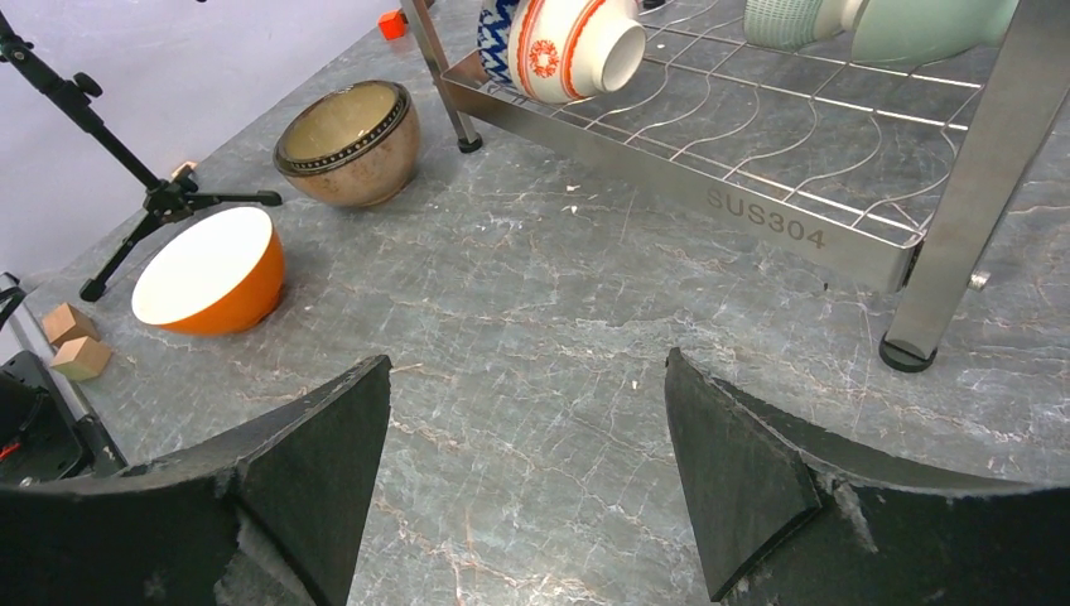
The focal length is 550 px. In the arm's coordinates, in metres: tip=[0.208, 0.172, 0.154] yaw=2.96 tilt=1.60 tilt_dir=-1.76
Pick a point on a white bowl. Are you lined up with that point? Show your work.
White bowl: at (577, 41)
Going straight down, the gripper lands at: (618, 535)
Offset right in the picture ≈ 0.020 m (as if seen from straight overhead; perspective puts the point's pixel left of the landing spot)
Offset up in the picture ≈ 0.281 m
Picture right, in the arm's axes = (cos(yaw), sin(yaw)) = (cos(2.96), sin(2.96)) = (-0.984, 0.181)
Picture up, in the arm's axes = (-sin(yaw), cos(yaw)) = (-0.181, -0.984)
Move = offset right × picture right + offset up × picture up = 0.020 × (-0.984, 0.181) + 0.281 × (-0.181, -0.984) = (-0.071, -0.273) m
Target = tip + move = (0.208, 0.172) + (-0.071, -0.273) = (0.137, -0.101) m
Distance to move = √((-0.071)² + (-0.273)²) = 0.282 m
Lined up (within 0.02 m)? 0.282 ≥ 0.02, so no
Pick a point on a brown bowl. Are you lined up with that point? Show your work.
Brown bowl: at (347, 148)
Going straight down, the gripper lands at: (618, 535)
Offset right in the picture ≈ -0.173 m
Offset up in the picture ≈ 0.287 m
Picture right, in the arm's axes = (cos(yaw), sin(yaw)) = (cos(2.96), sin(2.96)) = (-0.984, 0.181)
Picture up, in the arm's axes = (-sin(yaw), cos(yaw)) = (-0.181, -0.984)
Move = offset right × picture right + offset up × picture up = -0.173 × (-0.984, 0.181) + 0.287 × (-0.181, -0.984) = (0.118, -0.314) m
Target = tip + move = (0.208, 0.172) + (0.118, -0.314) = (0.326, -0.142) m
Distance to move = √(0.118² + (-0.314)²) = 0.335 m
Lined up (within 0.02 m)? 0.335 ≥ 0.02, so no
